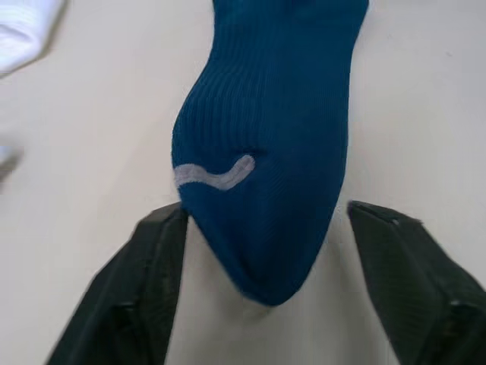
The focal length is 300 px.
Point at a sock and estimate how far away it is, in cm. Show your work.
Location: (260, 136)
Opposite edges: (173, 133), (346, 156)
Span in pixels = √((346 - 173)² + (156 - 133)²) = 175 px
True span ≈ 7.0 cm
Depth = focal length × true span / span in pixels = 300 × 7.0 / 175 = 12.0 cm
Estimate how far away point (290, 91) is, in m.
0.128
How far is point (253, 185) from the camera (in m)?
0.100
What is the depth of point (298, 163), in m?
0.109
